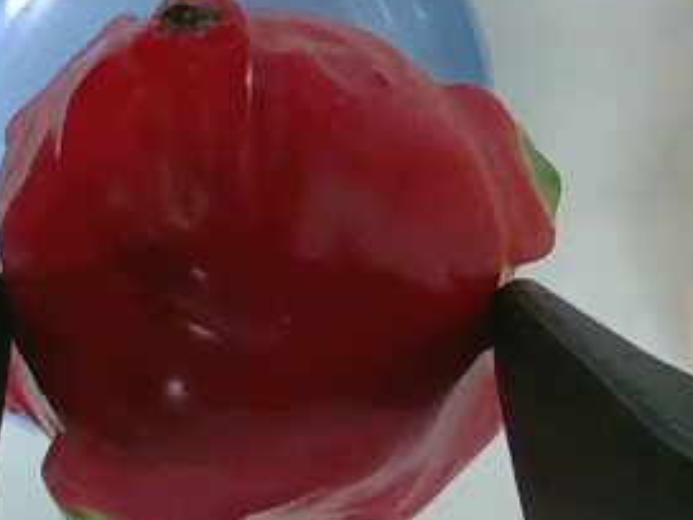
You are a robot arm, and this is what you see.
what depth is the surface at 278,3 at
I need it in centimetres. I'd say 30.9 centimetres.
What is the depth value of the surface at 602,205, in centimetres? Maybe 36.2 centimetres.
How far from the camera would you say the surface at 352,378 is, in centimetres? Somewhere near 13.4 centimetres.
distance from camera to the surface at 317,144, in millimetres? That's 130 millimetres.
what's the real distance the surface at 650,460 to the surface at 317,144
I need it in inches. 2.3 inches
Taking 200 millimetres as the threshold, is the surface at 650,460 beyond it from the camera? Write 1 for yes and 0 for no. 0
